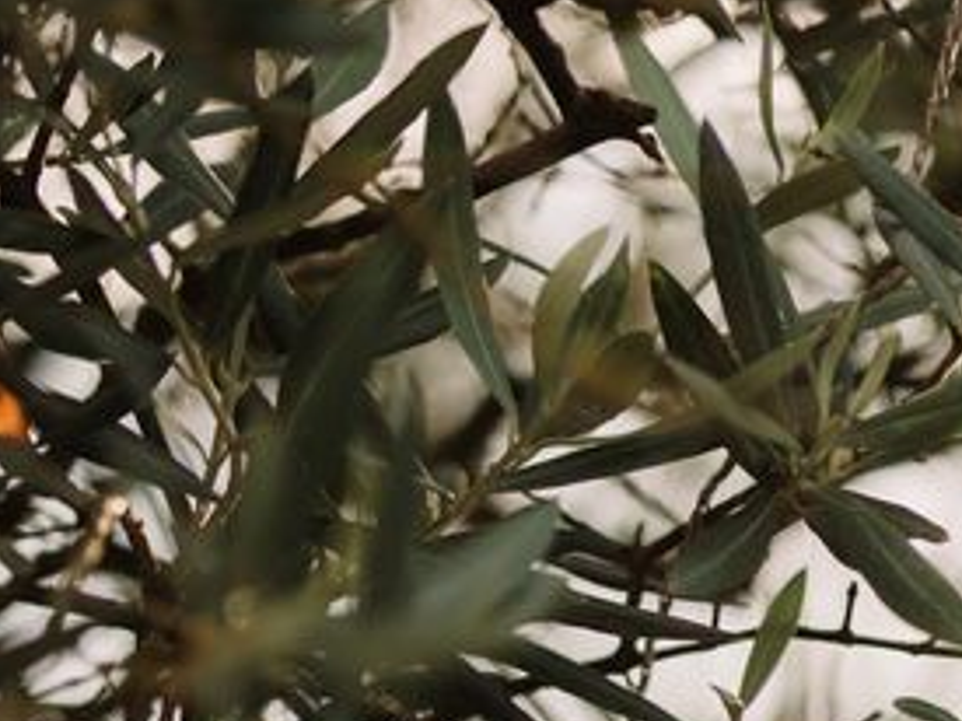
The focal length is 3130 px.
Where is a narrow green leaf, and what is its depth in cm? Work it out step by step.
Location: (463, 253)
Edges: (432, 103), (512, 425)
Size in the image = sqrt((512 - 432)**2 + (425 - 103)**2) = 332 px
Real size ~ 4.8 cm
Distance = focal length * real size / size in the image = 3130 * 4.8 / 332 = 45.3 cm
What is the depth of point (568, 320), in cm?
45.2
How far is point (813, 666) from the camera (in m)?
0.728
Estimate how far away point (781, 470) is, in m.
0.477
